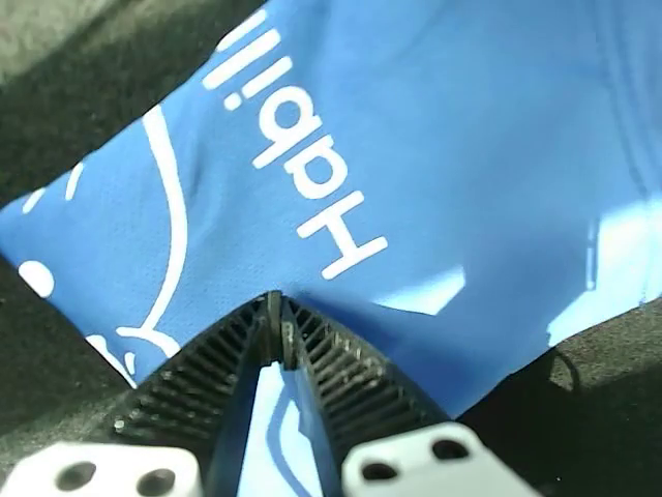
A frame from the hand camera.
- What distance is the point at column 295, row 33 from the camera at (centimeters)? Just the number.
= 12.4
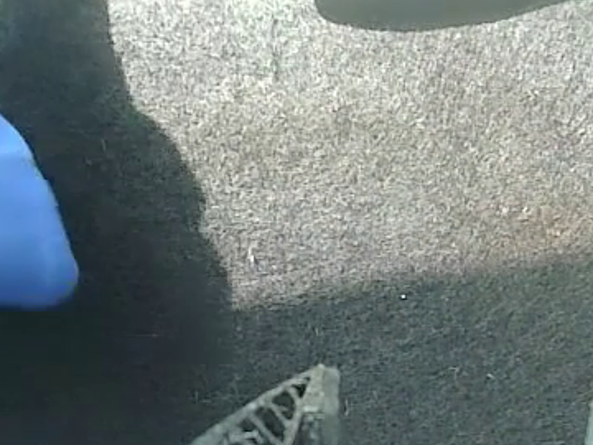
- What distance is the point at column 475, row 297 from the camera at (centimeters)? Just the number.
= 20.2
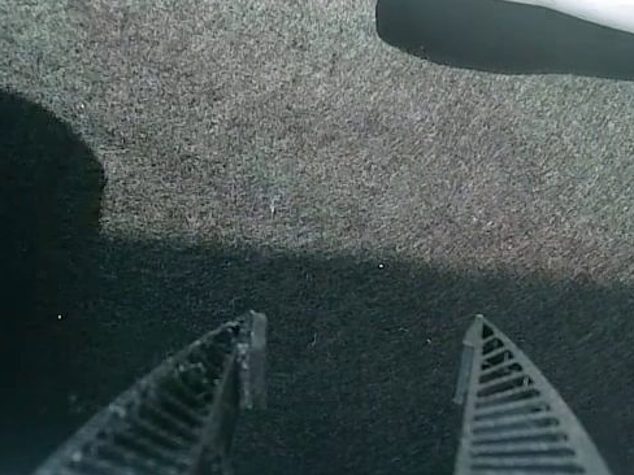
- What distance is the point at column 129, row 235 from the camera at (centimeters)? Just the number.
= 19.8
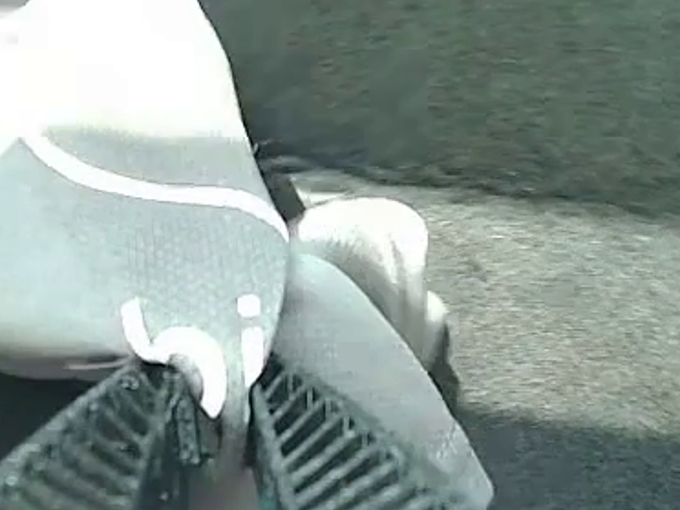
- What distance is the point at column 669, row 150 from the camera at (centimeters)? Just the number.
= 28.7
